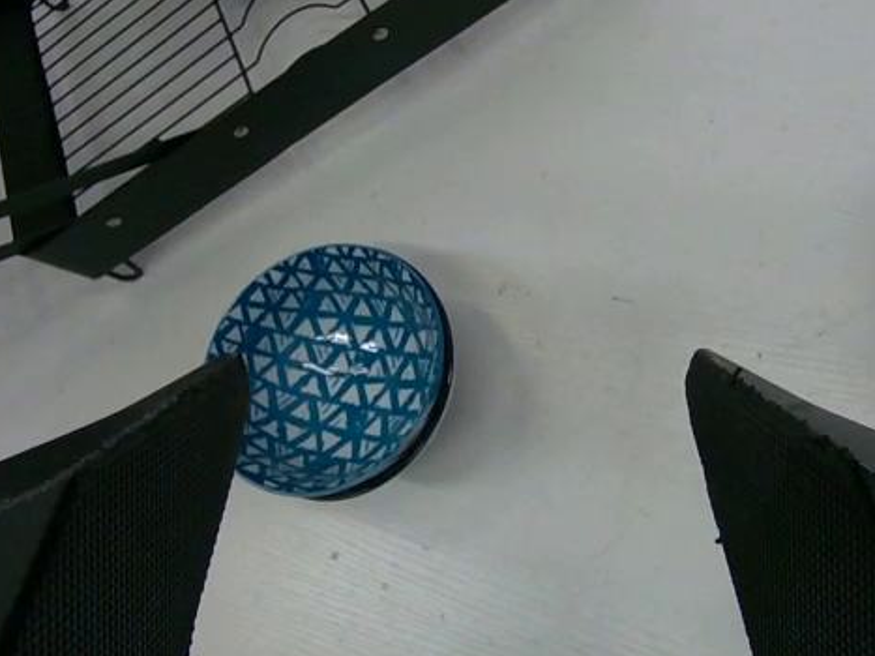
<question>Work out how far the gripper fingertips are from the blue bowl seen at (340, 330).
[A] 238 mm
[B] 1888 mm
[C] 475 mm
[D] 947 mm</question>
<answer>A</answer>
